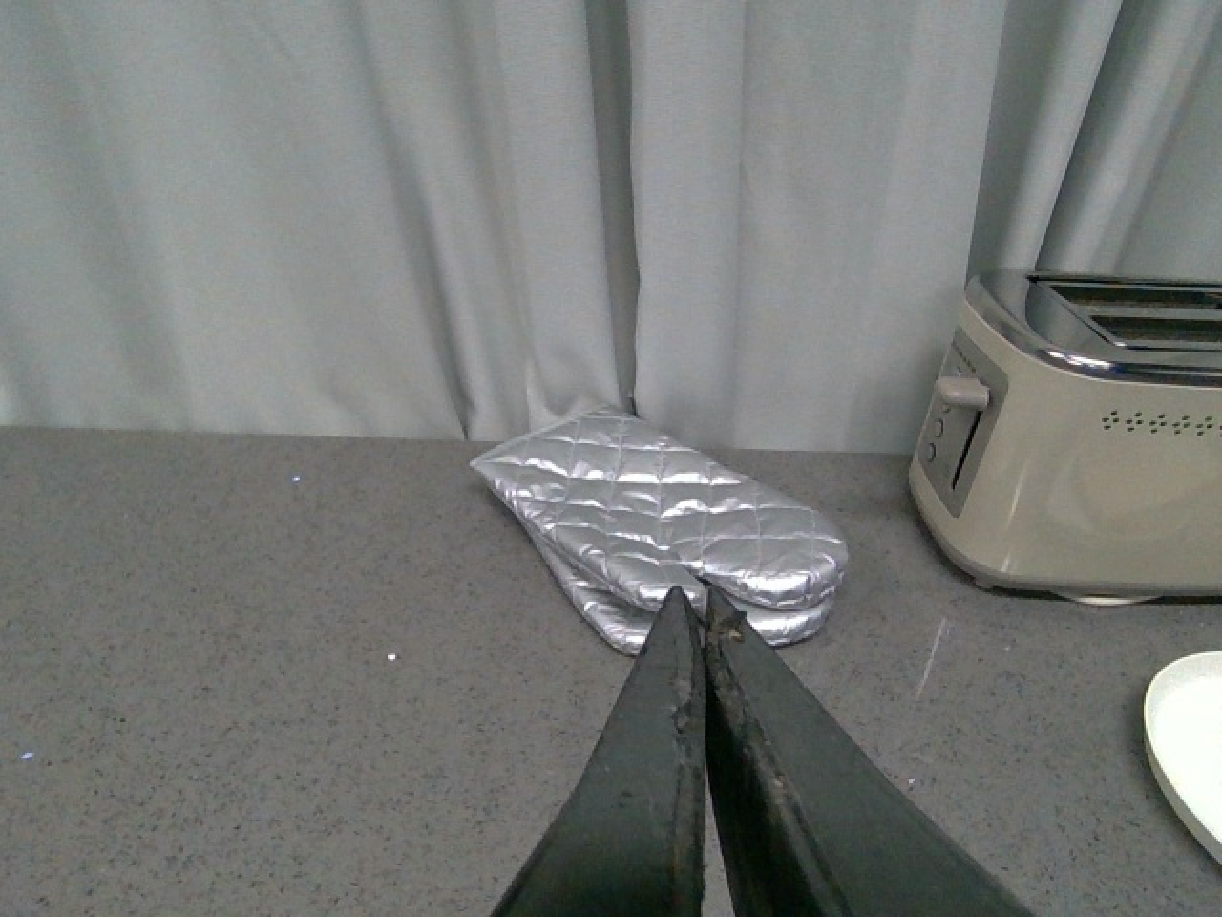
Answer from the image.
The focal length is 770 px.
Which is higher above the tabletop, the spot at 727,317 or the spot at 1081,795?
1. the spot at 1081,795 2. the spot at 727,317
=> 2.
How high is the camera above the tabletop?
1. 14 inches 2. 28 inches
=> 1.
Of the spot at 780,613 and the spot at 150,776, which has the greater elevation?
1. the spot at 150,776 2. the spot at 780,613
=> 2.
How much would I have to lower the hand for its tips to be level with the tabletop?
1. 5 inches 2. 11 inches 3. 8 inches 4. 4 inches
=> 2.
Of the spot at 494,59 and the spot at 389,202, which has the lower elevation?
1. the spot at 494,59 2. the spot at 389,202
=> 2.
